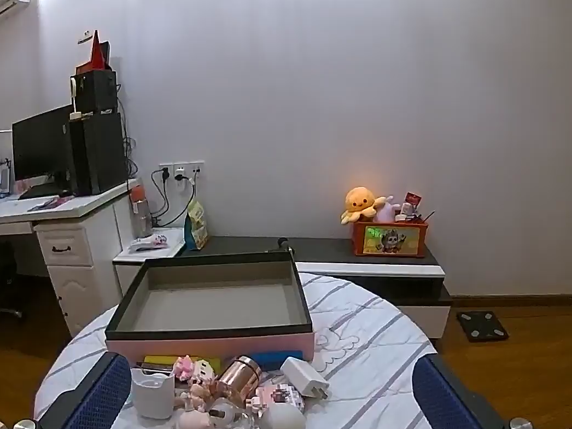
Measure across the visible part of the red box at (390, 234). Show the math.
Physical size ≈ 15.3 cm
Endpoints: (390, 222), (390, 256)
Size in the image = 256 - 222 = 34 px
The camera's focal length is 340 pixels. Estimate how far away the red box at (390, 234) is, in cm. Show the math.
Depth = focal length × physical size / size in the image = 340 × 15.3 / 34 = 153.0 cm
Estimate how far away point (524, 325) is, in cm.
152.5
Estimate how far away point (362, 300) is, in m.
0.572
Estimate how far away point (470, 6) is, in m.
1.100
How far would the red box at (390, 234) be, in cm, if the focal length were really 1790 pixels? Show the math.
Depth = focal length × physical size / size in the image = 1790 × 15.3 / 34 = 805.5 cm
